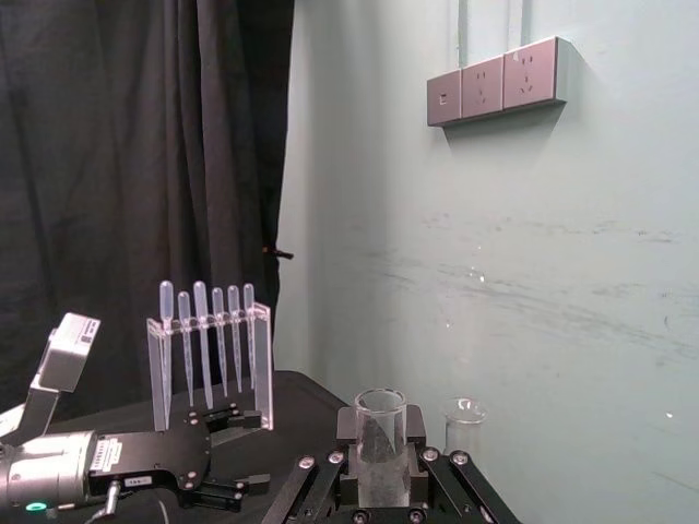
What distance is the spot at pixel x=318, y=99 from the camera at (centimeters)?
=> ~121.3 cm
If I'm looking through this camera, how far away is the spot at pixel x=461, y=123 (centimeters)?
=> ~80.2 cm
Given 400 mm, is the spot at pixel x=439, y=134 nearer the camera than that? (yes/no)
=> no
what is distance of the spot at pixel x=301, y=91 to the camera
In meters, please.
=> ~1.278 m
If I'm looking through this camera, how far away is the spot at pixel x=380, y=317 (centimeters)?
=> ~107.8 cm
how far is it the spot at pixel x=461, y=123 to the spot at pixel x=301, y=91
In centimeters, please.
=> ~64.9 cm
